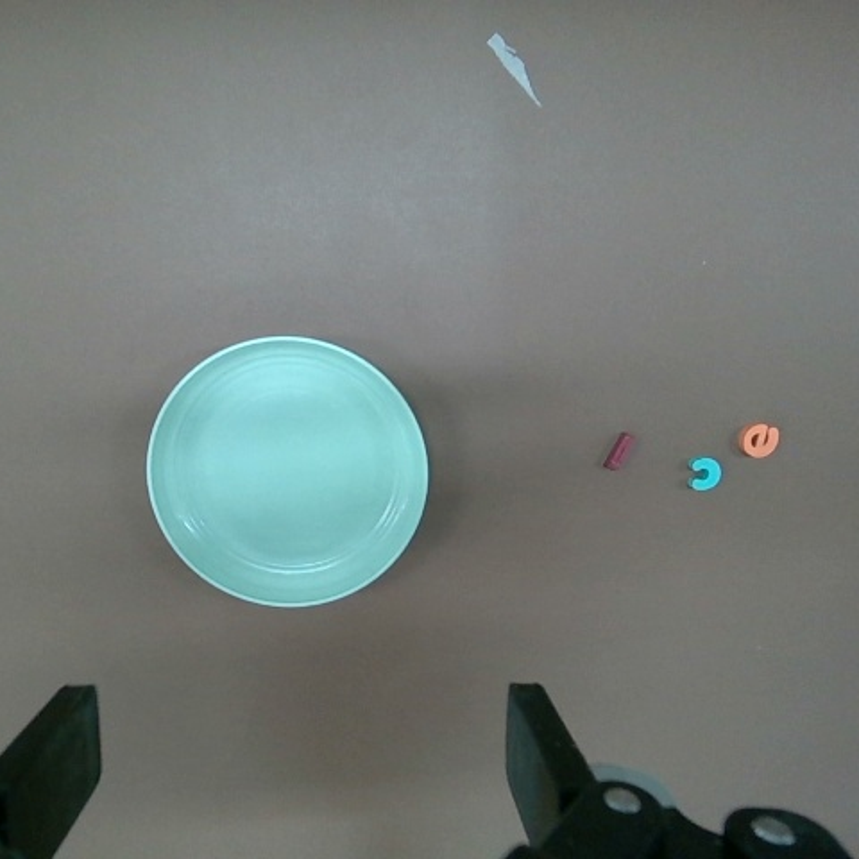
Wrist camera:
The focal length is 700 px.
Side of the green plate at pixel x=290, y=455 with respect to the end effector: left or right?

Left.

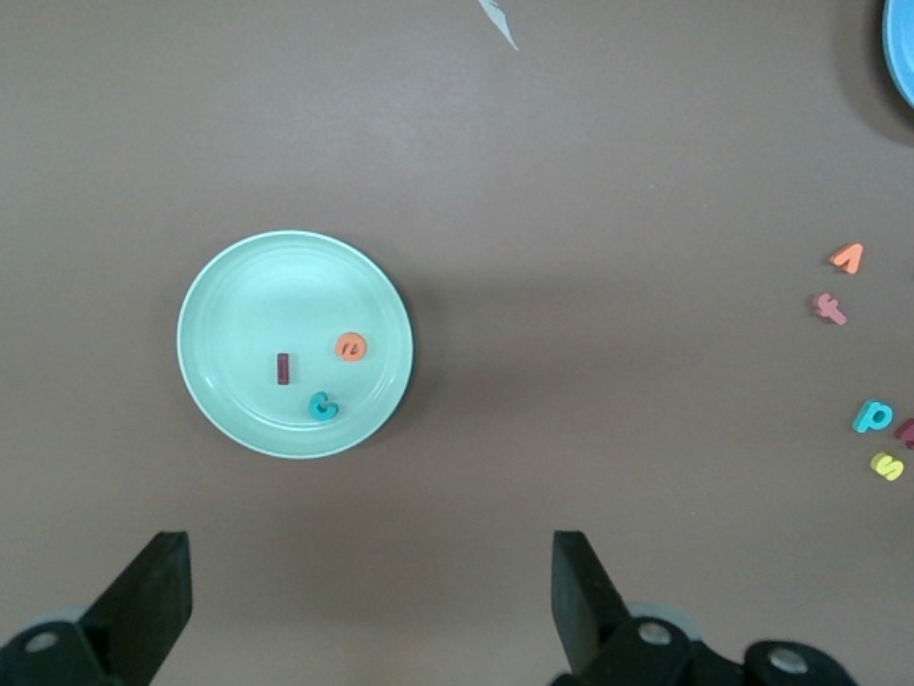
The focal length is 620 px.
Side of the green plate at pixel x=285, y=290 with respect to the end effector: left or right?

Left.

